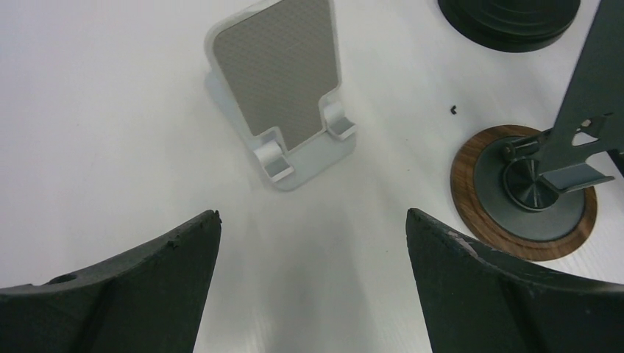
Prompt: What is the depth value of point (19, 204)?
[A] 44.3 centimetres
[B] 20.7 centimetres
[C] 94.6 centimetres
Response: B

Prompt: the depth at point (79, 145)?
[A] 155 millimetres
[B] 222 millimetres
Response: B

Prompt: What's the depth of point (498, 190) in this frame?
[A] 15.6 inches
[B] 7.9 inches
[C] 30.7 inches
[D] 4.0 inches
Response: B

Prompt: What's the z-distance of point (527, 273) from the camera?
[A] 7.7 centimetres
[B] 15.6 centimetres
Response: A

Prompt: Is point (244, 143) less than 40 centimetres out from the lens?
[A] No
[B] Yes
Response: B

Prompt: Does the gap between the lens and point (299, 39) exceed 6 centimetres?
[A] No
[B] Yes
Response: B

